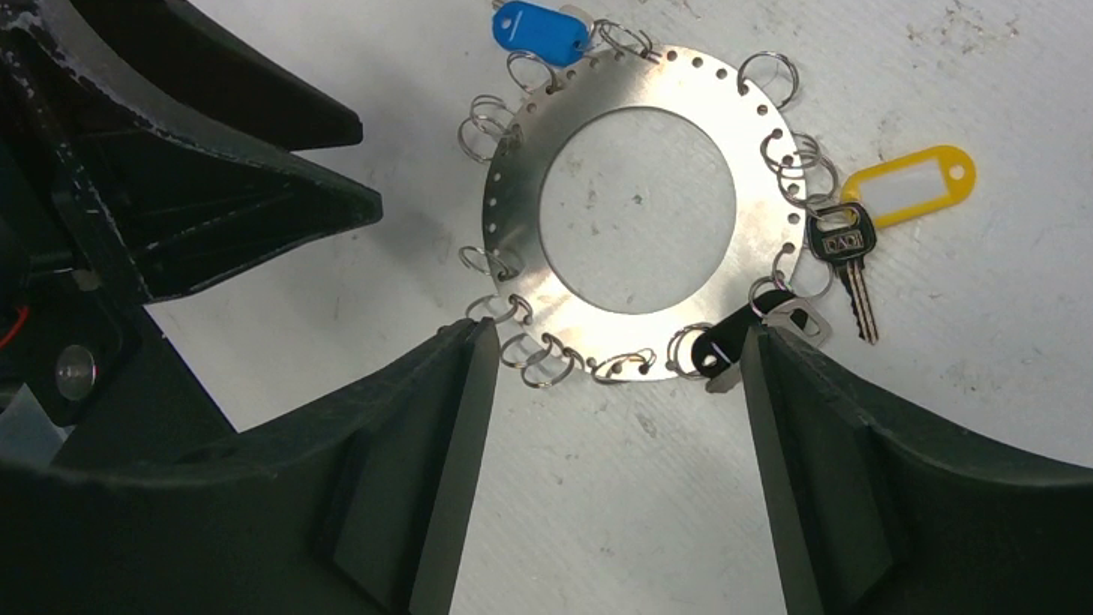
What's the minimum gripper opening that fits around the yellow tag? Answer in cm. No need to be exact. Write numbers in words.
two centimetres
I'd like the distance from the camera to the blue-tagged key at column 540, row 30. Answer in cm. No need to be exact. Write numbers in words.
twenty-nine centimetres
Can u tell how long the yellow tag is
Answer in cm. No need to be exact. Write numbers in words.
four centimetres
